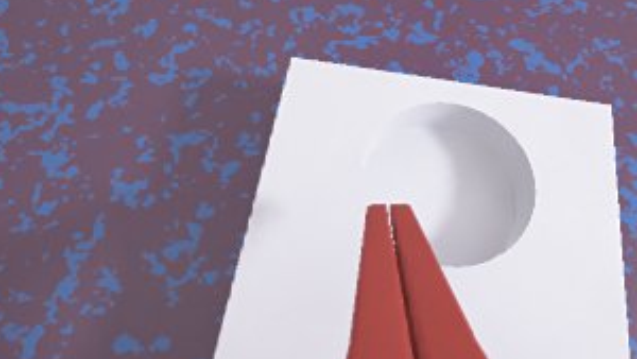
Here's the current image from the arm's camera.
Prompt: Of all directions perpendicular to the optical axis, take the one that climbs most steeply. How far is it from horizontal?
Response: Around 21°.

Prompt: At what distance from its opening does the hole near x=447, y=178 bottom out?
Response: Around 1.6 centimeters.

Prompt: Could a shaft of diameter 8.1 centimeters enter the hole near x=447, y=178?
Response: No.

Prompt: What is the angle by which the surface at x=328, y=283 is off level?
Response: Around 0°.

